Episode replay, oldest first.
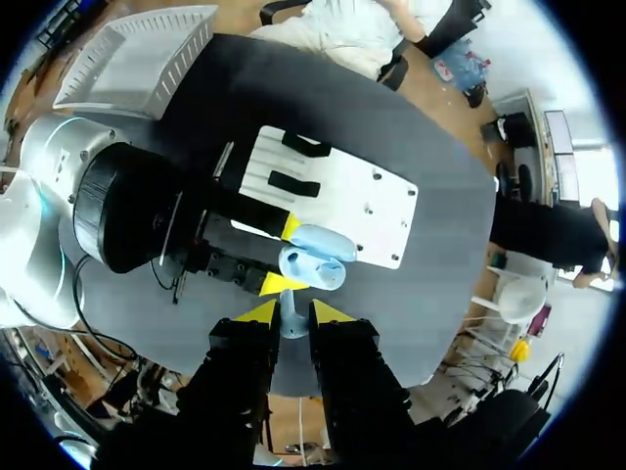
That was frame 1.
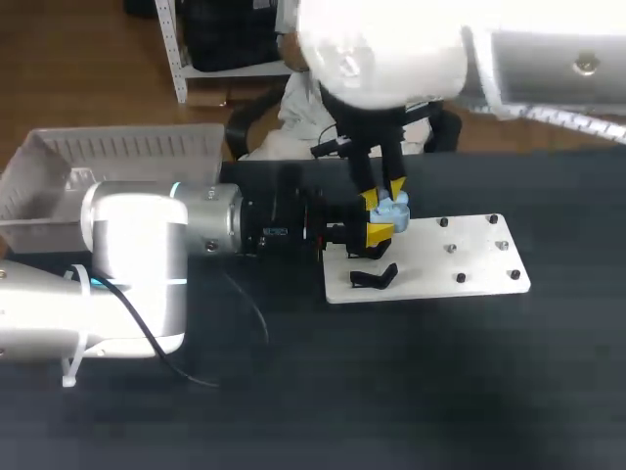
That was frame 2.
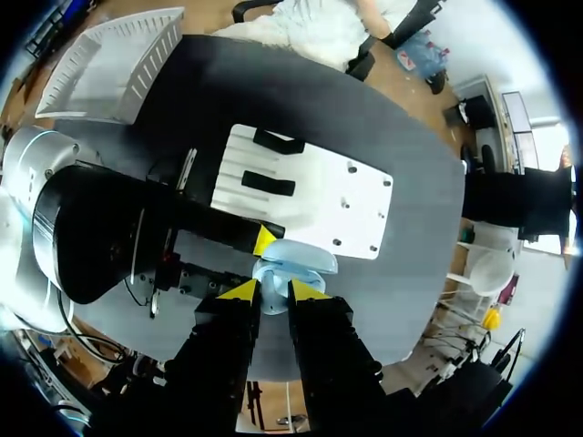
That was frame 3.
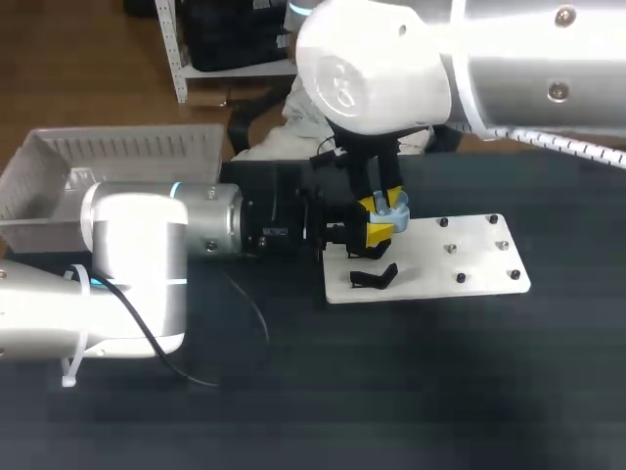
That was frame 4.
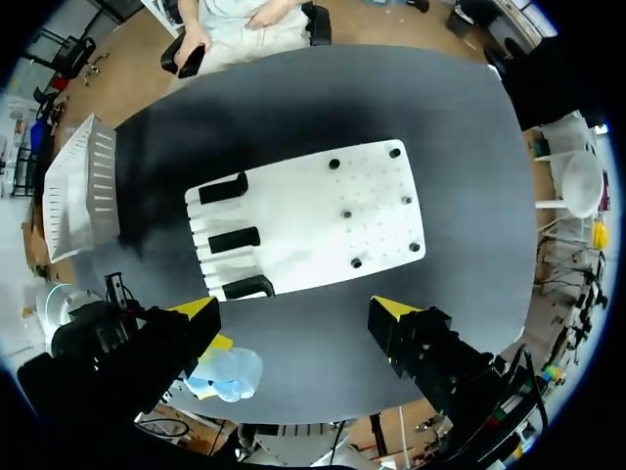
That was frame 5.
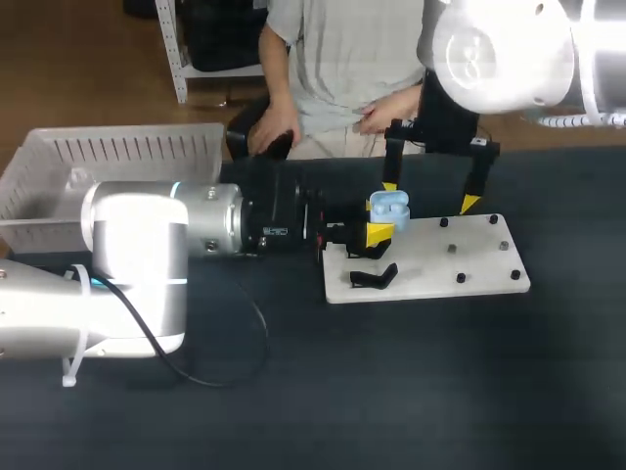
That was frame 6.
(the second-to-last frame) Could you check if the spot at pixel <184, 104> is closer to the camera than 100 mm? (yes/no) No.
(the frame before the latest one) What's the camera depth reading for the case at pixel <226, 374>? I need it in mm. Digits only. 84
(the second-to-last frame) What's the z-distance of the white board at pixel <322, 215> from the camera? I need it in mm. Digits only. 242
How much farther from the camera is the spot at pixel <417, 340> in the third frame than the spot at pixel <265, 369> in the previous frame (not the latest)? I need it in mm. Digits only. 140
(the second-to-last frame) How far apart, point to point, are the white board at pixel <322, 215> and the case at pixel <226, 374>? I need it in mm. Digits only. 194
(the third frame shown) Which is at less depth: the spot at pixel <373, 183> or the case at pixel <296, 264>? case at pixel <296, 264>
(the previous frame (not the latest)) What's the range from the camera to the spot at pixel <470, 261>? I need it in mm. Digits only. 244
